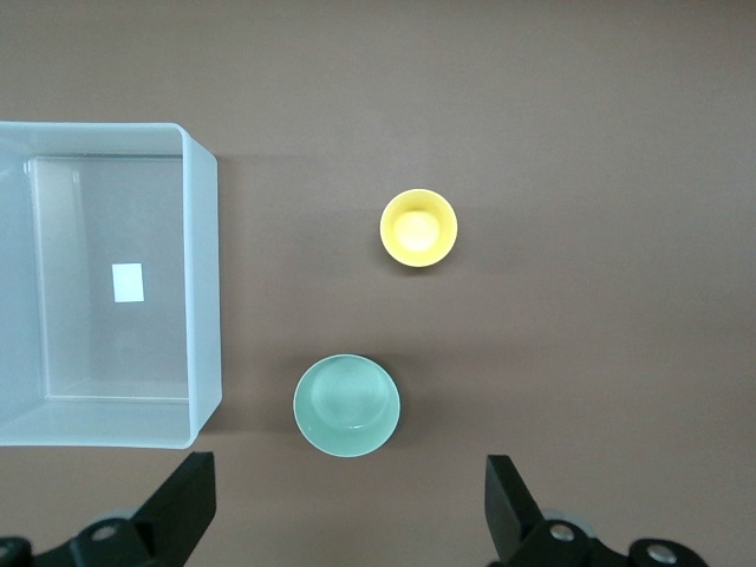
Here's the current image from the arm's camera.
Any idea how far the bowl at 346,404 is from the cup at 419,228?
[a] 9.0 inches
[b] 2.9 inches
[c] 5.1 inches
[a]
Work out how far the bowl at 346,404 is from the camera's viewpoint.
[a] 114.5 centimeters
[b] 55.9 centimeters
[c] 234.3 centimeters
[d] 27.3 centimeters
[b]
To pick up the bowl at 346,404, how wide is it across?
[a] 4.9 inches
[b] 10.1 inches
[a]
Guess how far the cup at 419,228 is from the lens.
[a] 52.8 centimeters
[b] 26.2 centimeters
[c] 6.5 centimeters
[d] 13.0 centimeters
[a]
